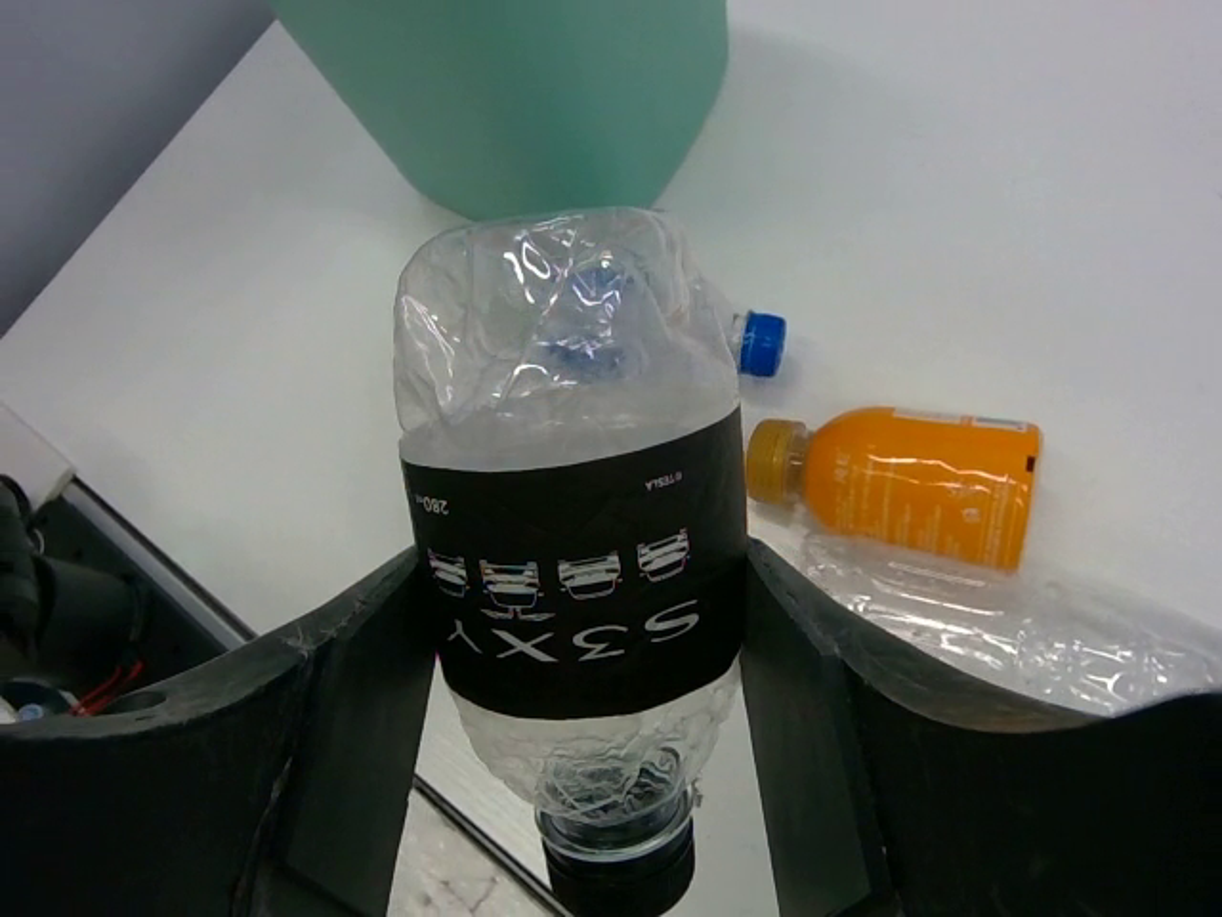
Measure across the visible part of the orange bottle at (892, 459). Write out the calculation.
Physical size ≈ 5.6 cm
Edges: (877, 542), (901, 410)
Apparent size = √((901 − 877)² + (542 − 410)²) = 134 px
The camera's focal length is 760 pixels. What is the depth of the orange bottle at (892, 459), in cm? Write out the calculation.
Depth = focal length × physical size / apparent size = 760 × 5.6 / 134 = 31.8 cm
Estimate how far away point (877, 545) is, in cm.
34.3
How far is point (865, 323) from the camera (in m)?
0.390
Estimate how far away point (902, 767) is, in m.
0.063
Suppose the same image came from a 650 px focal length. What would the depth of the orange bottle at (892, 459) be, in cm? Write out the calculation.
Depth = focal length × physical size / apparent size = 650 × 5.6 / 134 = 27.2 cm
